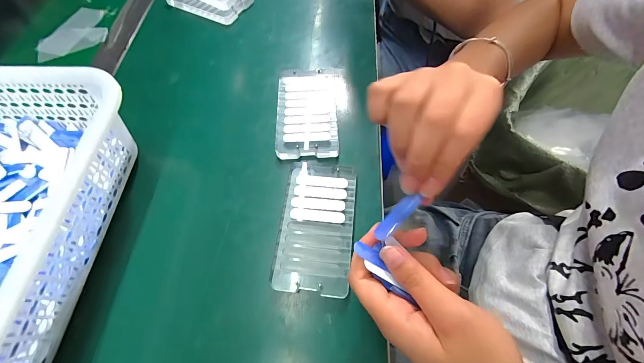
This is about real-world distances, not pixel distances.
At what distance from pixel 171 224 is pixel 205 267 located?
2.22 inches

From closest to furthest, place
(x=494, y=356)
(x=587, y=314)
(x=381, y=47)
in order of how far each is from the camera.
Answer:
(x=494, y=356) → (x=587, y=314) → (x=381, y=47)

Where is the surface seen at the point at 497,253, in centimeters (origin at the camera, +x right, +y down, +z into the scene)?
(21.9, 9.0, 34.7)

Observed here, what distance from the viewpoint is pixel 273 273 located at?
0.241 m

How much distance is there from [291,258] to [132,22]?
43.0 centimetres

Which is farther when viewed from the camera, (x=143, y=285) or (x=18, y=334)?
(x=143, y=285)

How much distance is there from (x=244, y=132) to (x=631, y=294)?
13.98 inches

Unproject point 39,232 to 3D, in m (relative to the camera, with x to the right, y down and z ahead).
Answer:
(-0.251, 0.046, 0.247)

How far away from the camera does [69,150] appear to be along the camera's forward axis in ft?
0.927

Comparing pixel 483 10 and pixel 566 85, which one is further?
pixel 566 85

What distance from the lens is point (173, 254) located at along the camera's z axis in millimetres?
258

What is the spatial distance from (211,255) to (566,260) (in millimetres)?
351

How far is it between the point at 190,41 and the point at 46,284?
1.048ft

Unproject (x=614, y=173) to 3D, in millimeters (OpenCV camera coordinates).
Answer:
(237, -6, 225)

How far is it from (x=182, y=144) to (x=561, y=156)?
0.914 meters

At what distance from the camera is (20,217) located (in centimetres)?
25.5

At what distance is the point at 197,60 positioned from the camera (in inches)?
14.38

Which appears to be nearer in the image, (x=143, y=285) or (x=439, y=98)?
(x=439, y=98)

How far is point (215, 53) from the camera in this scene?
0.366 meters

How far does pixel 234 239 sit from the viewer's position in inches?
10.39

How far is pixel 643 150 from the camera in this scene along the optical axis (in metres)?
0.208

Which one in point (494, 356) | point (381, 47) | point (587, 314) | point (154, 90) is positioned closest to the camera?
point (494, 356)

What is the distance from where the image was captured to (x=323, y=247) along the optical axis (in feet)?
0.818
